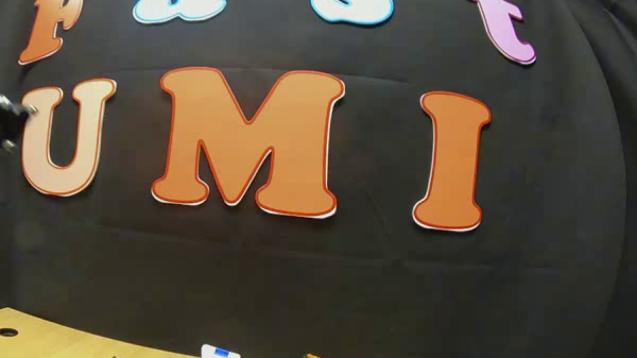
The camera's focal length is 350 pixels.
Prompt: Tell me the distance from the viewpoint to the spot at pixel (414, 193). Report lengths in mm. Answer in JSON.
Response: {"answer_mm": 605}

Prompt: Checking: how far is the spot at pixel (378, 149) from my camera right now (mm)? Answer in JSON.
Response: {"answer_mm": 604}

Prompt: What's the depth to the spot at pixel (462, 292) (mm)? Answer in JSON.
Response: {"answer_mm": 608}

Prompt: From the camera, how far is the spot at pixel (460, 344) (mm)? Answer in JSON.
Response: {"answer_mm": 606}

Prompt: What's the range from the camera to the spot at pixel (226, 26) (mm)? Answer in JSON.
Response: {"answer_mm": 616}

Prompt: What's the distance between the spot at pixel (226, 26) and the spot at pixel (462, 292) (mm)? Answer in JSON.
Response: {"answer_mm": 759}

